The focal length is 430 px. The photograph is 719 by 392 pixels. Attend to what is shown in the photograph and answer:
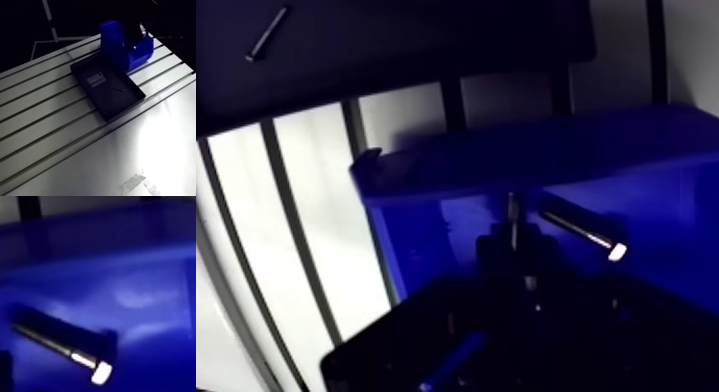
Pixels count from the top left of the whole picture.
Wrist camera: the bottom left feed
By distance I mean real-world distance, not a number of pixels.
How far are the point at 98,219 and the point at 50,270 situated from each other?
0.06 m

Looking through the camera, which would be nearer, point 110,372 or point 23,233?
point 23,233

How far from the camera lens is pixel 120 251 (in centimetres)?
10.5

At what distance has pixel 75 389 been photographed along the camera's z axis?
0.20 m

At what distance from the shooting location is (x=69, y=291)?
0.18 meters

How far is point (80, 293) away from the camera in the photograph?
0.609ft

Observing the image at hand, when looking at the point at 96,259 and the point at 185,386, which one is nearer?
the point at 96,259

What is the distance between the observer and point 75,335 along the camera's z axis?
0.19 m

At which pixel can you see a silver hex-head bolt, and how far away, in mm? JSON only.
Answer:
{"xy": [63, 347], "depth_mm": 184}

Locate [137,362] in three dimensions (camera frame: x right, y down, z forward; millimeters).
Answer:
(18, 31, 195)

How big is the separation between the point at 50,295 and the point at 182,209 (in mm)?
69

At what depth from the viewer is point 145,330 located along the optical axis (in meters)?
0.19

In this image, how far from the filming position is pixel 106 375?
0.593 ft

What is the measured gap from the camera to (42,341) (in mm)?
183

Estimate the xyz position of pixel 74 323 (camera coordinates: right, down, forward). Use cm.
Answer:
(-1.0, 1.3, 19.0)
